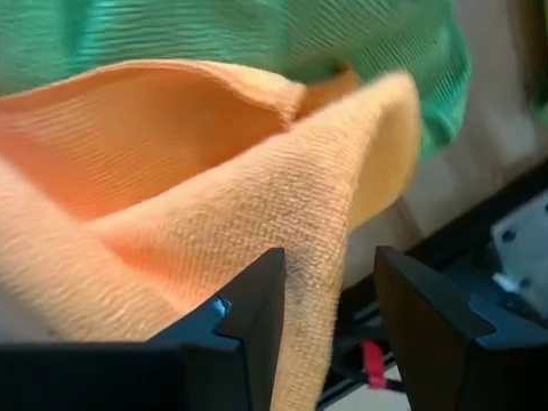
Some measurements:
The distance between the lens and the point at (476, 122) is 20.3 centimeters.
The distance between the lens and the orange towel at (312, 247) is 10.9 centimeters.
The distance between the lens and the point at (230, 304) is 7.0 centimeters.
The distance between the lens and the point at (379, 61) is 14.1 centimeters.
The distance between the lens and the point at (346, 75) is 14.3 centimeters.
The distance between the lens and the point at (162, 232) is 11.3 centimeters.
